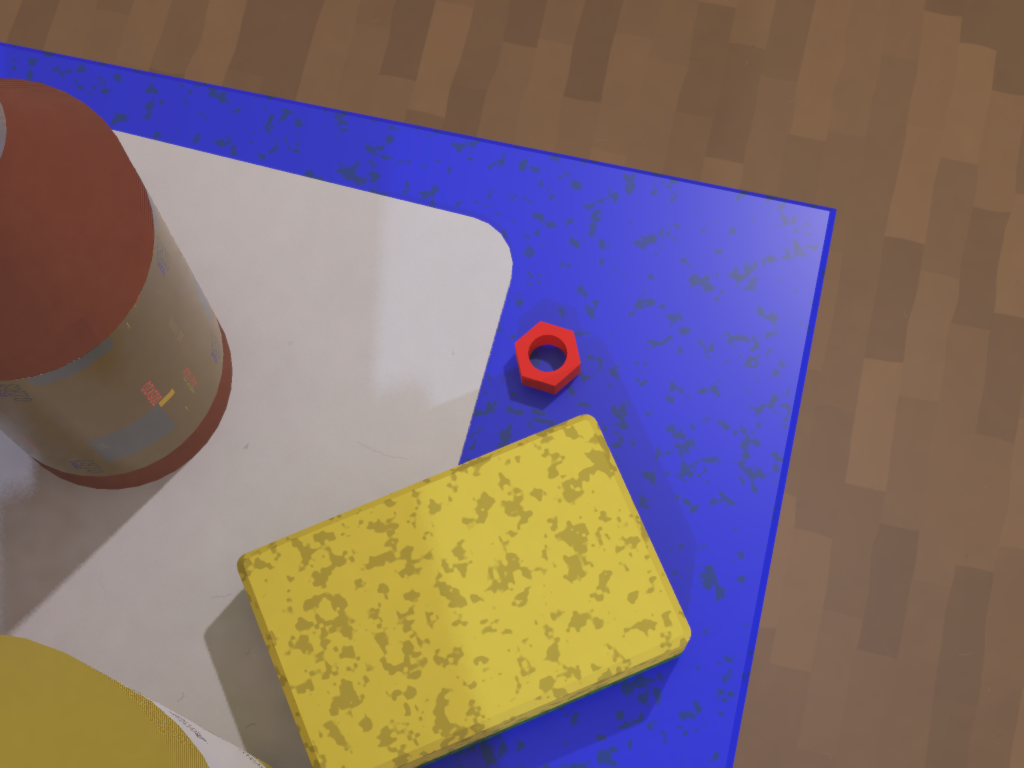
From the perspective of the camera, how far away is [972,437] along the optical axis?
1227mm

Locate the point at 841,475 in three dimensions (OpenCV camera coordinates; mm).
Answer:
(226, 63, 1221)

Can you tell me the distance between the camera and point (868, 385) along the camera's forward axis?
1.239 metres

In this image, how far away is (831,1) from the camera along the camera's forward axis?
1325 millimetres

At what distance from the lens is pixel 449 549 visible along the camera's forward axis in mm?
440

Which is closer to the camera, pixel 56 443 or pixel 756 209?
pixel 56 443

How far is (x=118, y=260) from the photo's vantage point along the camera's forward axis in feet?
1.194

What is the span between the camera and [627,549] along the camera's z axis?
439 mm

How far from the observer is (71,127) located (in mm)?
359

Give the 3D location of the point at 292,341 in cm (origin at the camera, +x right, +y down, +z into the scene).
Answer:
(-6.0, -1.2, 48.3)

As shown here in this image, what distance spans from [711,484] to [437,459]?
0.239 feet

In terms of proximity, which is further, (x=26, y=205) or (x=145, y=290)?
(x=145, y=290)

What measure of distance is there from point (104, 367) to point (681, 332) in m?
0.166

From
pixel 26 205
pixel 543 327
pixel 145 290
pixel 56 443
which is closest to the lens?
pixel 26 205

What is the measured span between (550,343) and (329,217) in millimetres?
71

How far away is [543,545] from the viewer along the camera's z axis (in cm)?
43.9

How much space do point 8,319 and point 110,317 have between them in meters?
0.025

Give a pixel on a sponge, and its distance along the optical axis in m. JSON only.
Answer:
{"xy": [464, 603], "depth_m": 0.436}
